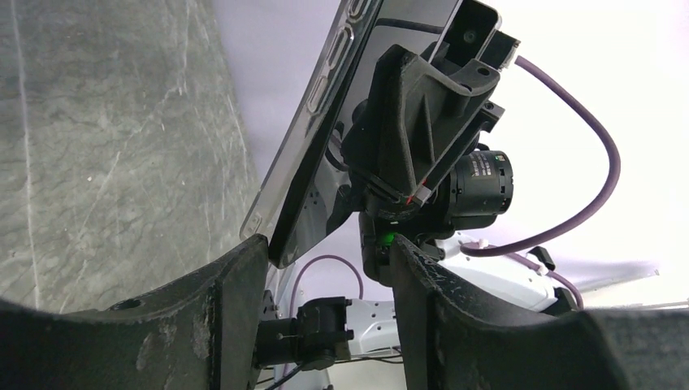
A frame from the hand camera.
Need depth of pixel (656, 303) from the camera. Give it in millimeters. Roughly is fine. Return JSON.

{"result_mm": 856}

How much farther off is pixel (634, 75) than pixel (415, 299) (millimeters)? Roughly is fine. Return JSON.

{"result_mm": 566}

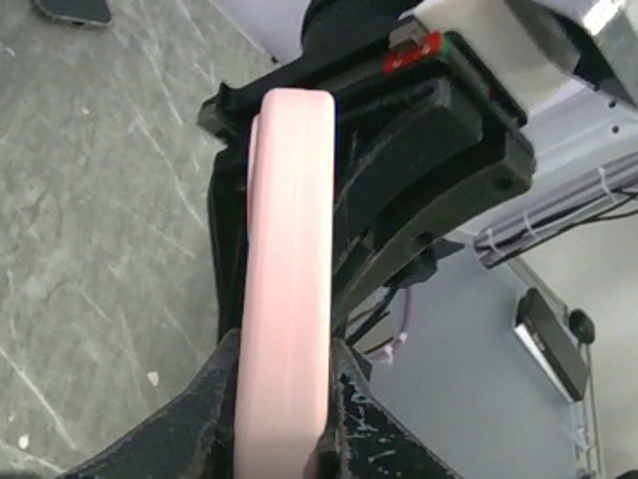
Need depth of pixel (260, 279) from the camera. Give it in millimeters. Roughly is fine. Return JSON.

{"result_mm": 103}

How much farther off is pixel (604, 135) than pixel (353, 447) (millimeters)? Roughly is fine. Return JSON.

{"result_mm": 445}

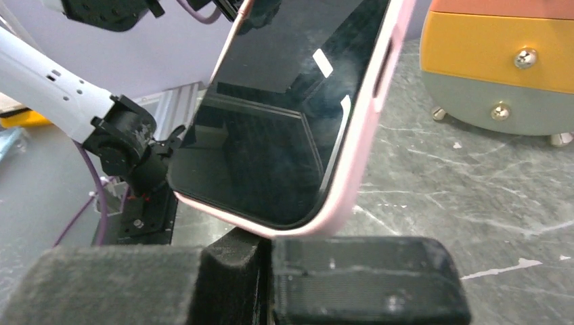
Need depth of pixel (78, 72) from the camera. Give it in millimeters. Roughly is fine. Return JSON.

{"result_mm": 638}

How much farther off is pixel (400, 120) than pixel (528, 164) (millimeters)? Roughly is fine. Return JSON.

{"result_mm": 99}

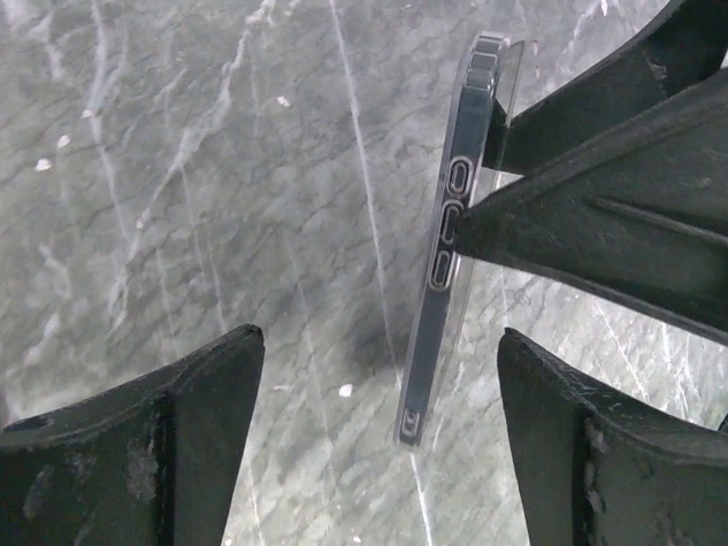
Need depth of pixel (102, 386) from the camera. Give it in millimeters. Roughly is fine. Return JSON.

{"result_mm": 185}

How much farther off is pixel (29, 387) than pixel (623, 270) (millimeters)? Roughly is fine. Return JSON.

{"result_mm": 51}

